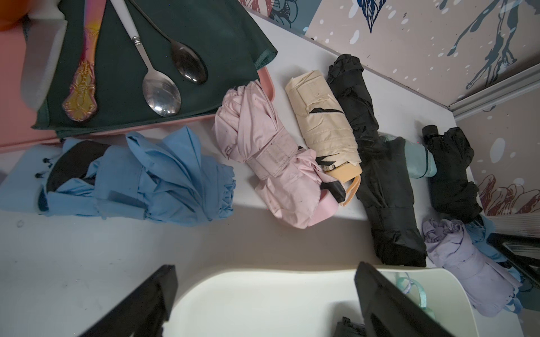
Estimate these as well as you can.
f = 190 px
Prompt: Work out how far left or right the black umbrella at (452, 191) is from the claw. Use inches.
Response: Right 13.7 in

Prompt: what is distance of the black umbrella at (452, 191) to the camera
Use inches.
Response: 13.8 in

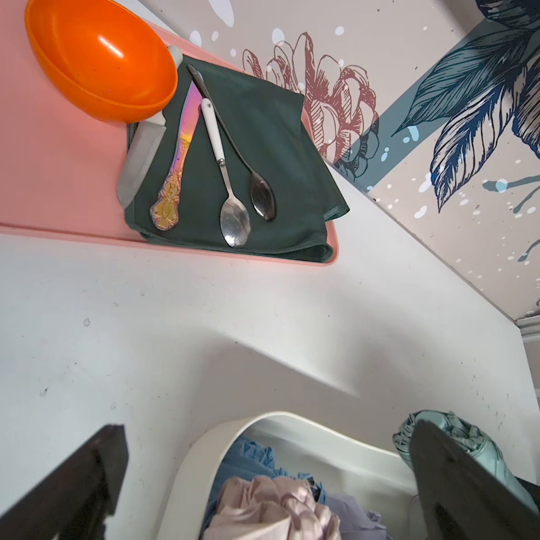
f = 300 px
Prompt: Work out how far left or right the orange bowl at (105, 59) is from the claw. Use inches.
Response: Left 5.8 in

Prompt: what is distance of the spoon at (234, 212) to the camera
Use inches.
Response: 12.8 in

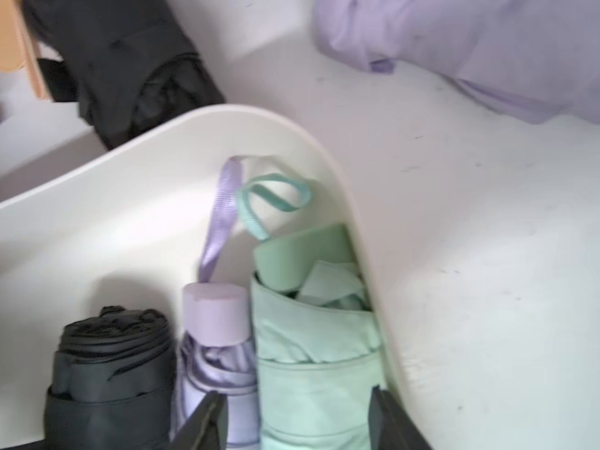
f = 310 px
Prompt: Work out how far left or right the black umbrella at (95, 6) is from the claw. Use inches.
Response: Left 3.9 in

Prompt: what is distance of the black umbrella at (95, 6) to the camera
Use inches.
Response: 5.9 in

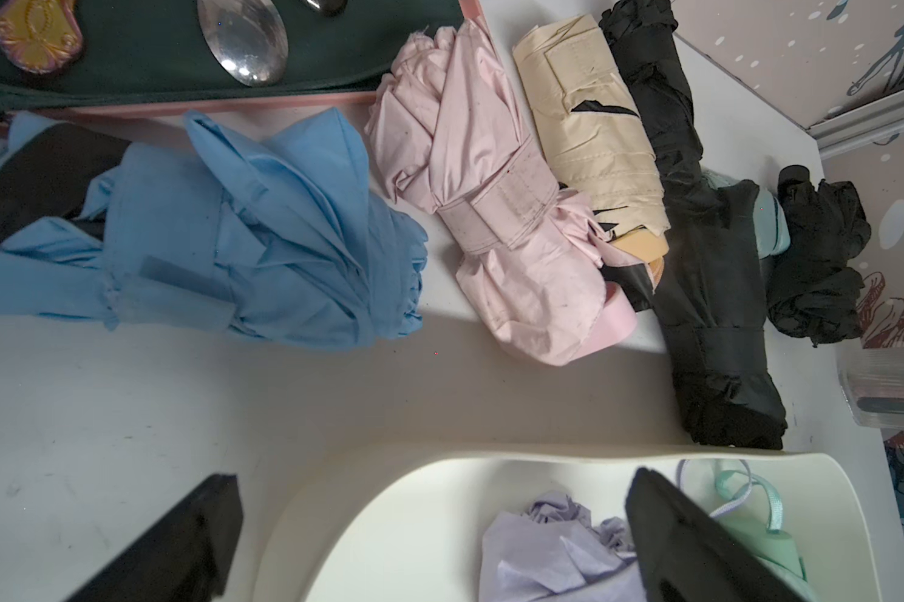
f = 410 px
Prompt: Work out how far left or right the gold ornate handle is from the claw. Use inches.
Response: Left 6.0 in

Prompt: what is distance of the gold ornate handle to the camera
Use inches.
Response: 6.1 in

